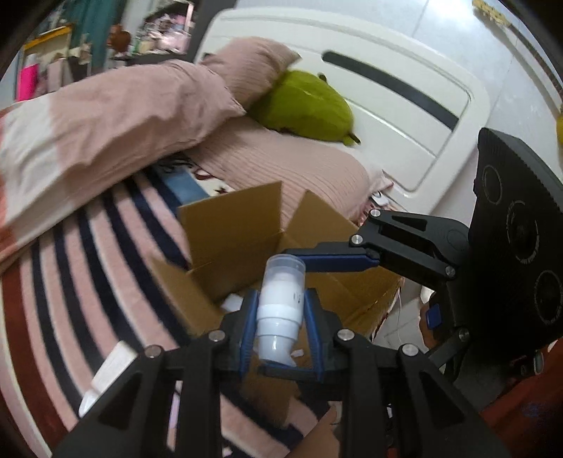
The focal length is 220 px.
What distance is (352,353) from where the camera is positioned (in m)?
0.07

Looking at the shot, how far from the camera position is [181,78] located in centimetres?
35.4

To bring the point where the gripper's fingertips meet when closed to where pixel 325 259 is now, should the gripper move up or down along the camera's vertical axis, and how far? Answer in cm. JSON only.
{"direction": "up", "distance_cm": 2.3}

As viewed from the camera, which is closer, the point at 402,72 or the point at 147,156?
the point at 147,156

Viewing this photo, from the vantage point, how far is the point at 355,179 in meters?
0.49

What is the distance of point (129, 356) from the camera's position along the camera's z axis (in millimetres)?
188

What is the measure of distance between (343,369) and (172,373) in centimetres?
6.5

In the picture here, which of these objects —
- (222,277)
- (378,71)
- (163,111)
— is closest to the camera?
(222,277)

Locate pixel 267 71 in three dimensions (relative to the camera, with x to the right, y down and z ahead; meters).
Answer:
(-0.036, -0.451, 0.456)

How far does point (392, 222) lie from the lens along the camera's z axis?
0.12 metres

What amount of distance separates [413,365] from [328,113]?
632 mm

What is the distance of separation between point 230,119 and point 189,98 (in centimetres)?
20.0

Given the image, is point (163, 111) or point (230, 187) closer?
point (163, 111)

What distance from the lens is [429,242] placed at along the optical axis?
10.8 cm

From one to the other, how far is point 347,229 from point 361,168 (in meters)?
0.38

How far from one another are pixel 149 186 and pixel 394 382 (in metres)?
0.53

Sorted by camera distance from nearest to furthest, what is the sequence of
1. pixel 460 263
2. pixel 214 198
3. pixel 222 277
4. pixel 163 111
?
pixel 460 263, pixel 214 198, pixel 222 277, pixel 163 111

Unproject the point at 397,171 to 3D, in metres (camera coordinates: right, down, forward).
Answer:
(0.381, -0.217, 0.606)

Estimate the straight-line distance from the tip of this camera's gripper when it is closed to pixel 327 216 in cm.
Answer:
13.7

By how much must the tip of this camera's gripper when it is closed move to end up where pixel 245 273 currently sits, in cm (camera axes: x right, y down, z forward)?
(-4.8, 1.4, 16.1)

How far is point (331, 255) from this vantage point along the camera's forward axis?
0.382 ft

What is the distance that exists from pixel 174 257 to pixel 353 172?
448 millimetres

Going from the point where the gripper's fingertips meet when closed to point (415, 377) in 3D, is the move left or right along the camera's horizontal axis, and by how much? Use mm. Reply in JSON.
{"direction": "right", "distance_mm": 46}

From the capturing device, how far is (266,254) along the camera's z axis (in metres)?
0.29

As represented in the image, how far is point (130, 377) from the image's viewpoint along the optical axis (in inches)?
2.00

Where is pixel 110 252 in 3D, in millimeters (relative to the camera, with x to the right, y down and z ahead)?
(-293, 24, 287)

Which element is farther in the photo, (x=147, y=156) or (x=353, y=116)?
(x=353, y=116)
